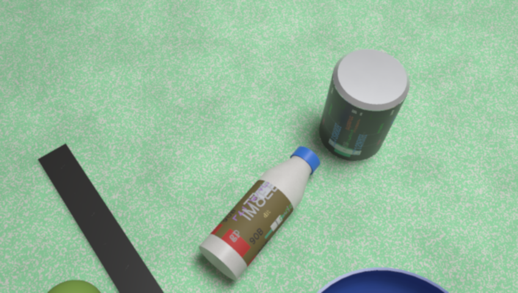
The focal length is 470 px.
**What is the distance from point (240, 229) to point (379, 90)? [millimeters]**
~184 mm

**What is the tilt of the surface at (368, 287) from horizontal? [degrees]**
~49°

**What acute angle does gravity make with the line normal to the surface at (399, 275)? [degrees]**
~83°

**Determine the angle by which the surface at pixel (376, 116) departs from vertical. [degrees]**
~0°

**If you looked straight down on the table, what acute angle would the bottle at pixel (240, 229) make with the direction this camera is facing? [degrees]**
~37°

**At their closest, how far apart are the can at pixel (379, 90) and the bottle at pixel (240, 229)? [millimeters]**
~29 mm

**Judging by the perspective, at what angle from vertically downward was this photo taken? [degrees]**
~29°

